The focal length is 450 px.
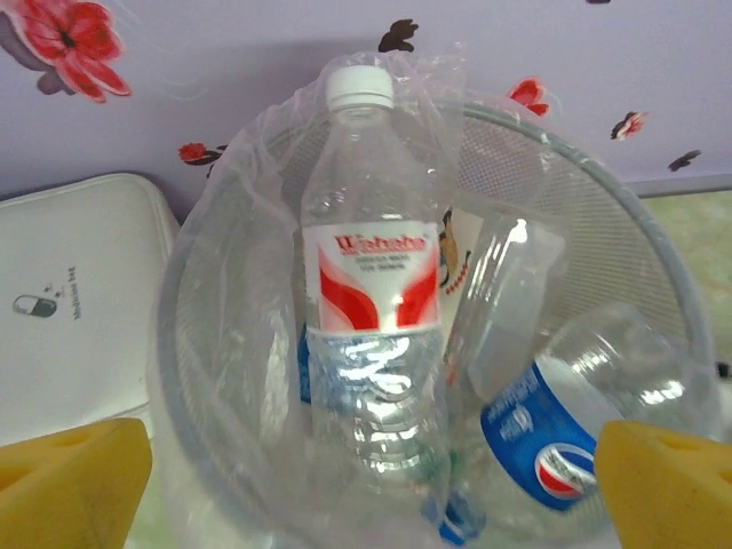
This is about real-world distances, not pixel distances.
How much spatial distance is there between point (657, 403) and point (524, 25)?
0.342 metres

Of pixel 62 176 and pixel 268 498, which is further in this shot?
pixel 62 176

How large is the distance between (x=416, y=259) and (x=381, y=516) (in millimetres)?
107

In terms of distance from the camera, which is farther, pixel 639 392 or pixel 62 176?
pixel 62 176

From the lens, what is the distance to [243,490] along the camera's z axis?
17.5 cm

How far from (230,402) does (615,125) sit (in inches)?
21.26

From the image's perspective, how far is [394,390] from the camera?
7.59 inches

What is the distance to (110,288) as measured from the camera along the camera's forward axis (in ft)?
1.324

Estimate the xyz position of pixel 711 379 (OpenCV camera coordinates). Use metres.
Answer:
(0.153, 0.047, 0.197)

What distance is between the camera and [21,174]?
0.455 metres

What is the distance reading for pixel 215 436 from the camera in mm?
181

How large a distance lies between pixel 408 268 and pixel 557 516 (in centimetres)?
12.7

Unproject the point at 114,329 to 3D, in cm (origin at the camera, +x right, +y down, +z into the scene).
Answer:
(-21.9, 4.9, 38.9)

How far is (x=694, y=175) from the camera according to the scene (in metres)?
0.632

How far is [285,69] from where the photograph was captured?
1.299ft

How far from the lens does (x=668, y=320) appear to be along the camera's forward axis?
0.217 metres

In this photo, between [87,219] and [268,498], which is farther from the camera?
[87,219]
